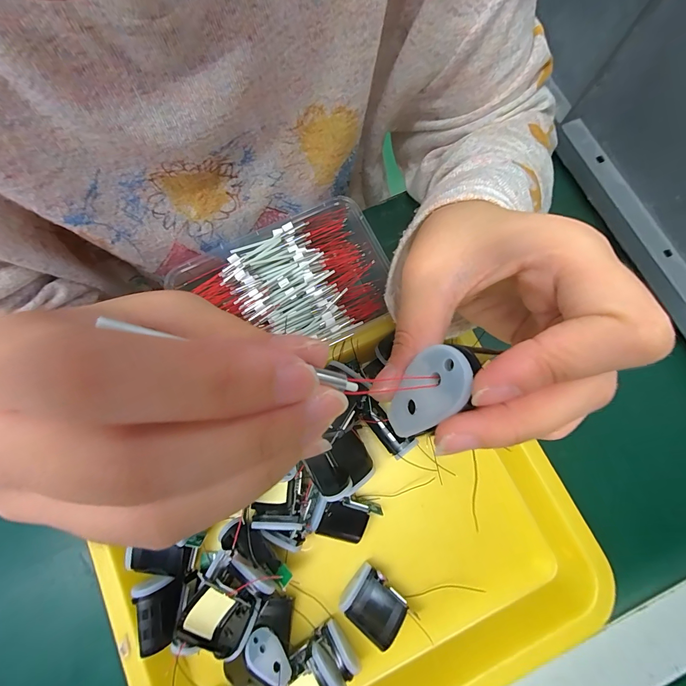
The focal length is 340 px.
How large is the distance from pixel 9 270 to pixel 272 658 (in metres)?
0.29

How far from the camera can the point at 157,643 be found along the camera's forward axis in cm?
23.8

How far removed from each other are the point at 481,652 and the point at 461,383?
258 mm

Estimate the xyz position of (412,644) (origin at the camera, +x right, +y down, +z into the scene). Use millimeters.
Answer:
(50, 216, 245)

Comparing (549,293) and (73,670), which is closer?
(549,293)

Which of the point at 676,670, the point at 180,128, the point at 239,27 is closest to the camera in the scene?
the point at 239,27

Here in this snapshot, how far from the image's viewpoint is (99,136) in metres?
0.17

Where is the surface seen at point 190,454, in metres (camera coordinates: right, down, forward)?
(-0.031, 0.022, 0.068)

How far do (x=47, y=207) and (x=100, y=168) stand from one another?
35mm

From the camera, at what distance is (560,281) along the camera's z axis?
0.09m

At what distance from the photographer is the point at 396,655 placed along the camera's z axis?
0.798 feet

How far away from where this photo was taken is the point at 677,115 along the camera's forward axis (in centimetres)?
24.5

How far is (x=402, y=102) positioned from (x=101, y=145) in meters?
0.19

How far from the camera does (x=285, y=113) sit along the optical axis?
0.21 m

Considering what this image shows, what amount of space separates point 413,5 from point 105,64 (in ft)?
0.55

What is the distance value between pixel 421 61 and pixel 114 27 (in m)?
0.17

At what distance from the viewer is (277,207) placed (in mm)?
273

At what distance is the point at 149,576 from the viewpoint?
9.77 inches

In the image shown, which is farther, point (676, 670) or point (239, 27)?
point (676, 670)

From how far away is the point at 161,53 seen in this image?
0.512 ft

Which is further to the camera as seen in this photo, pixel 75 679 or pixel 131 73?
pixel 75 679

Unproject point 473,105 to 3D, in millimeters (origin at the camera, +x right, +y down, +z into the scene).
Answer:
(91, -166, 239)

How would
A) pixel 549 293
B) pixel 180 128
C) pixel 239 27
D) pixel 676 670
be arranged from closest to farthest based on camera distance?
pixel 549 293 → pixel 239 27 → pixel 180 128 → pixel 676 670
